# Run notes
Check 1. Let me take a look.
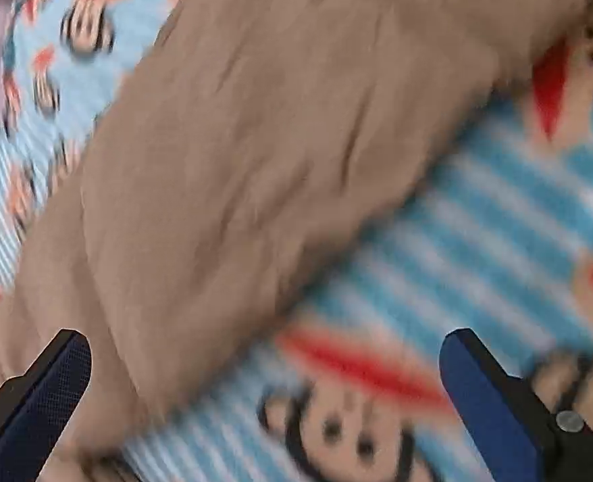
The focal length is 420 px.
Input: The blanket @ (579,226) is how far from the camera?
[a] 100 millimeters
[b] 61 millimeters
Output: [a] 100 millimeters
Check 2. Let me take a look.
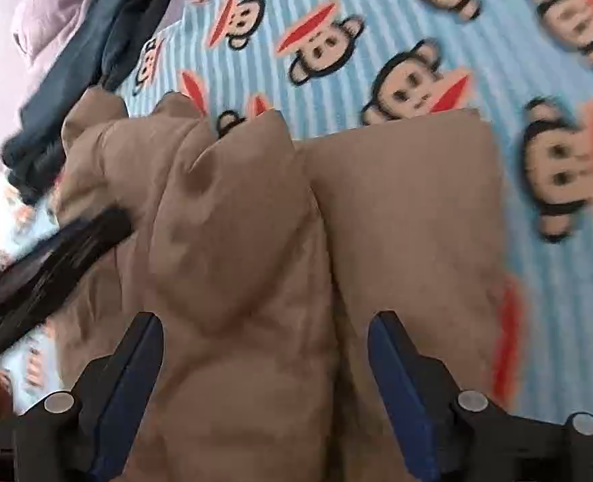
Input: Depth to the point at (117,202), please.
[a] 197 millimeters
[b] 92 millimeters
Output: [a] 197 millimeters
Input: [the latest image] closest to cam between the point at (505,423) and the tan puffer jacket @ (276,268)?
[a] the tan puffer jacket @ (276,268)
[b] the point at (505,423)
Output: [b] the point at (505,423)
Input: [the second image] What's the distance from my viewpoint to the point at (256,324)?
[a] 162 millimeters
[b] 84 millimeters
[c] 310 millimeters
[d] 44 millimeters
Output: [a] 162 millimeters
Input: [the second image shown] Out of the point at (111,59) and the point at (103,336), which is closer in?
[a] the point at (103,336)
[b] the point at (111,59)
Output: [a] the point at (103,336)
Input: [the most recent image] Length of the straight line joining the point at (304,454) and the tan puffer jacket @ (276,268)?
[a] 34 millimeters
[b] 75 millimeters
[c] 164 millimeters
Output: [b] 75 millimeters
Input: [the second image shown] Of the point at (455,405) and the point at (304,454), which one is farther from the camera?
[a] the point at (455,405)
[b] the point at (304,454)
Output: [b] the point at (304,454)
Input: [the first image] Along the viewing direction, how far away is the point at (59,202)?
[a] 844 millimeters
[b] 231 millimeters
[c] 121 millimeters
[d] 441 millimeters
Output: [b] 231 millimeters
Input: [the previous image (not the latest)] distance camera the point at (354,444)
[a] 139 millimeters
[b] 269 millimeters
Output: [a] 139 millimeters
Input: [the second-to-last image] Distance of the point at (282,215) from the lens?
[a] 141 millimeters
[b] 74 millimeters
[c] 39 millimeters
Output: [a] 141 millimeters
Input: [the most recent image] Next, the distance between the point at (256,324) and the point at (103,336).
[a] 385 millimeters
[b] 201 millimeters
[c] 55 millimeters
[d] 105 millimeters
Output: [d] 105 millimeters
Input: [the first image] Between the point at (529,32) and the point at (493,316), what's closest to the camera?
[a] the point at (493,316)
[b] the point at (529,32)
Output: [b] the point at (529,32)
